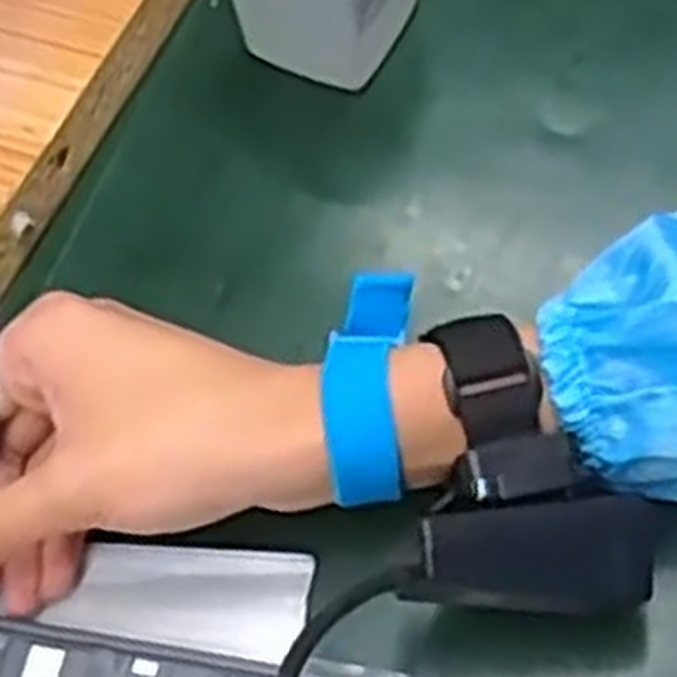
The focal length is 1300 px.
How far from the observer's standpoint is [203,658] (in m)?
0.389

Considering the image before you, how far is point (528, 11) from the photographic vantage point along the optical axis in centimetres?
50.3

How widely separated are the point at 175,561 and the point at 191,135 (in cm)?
16.9

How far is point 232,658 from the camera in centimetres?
38.7

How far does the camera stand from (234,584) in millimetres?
408

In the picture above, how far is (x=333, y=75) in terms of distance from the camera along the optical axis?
499 mm

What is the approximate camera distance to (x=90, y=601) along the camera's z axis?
0.408 meters

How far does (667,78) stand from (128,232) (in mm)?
206

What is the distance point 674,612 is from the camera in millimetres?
387

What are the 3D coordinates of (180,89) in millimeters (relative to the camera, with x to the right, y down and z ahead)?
(-61, -97, 514)

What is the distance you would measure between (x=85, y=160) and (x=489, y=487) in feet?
0.753

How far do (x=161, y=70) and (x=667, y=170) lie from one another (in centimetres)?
20.0

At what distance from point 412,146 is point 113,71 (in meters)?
0.117

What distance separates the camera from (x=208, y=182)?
0.489m

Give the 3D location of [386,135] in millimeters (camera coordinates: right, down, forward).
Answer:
(18, -76, 487)

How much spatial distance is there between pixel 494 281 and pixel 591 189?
0.049 meters

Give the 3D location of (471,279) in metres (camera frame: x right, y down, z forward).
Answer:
(0.048, -0.021, 0.464)

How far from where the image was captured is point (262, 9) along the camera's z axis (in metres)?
0.488
